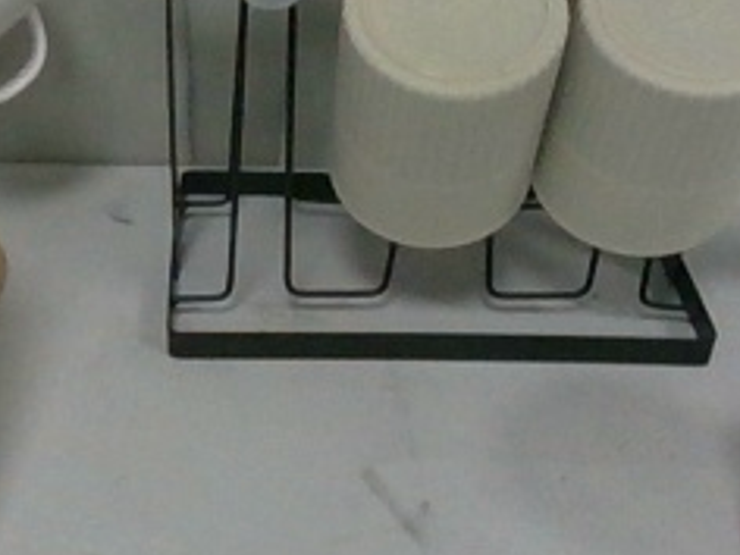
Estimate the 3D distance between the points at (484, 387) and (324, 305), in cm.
8.0
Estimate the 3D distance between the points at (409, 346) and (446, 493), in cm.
8.3
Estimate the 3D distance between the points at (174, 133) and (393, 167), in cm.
14.2
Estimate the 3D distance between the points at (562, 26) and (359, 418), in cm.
16.4
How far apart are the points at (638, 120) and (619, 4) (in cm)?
4.0
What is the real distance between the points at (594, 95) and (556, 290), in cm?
14.7
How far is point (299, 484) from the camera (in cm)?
47.2
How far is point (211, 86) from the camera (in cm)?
58.6
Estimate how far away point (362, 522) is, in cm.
44.2
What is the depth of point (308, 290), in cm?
54.5
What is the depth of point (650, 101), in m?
0.41
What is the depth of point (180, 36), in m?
0.55
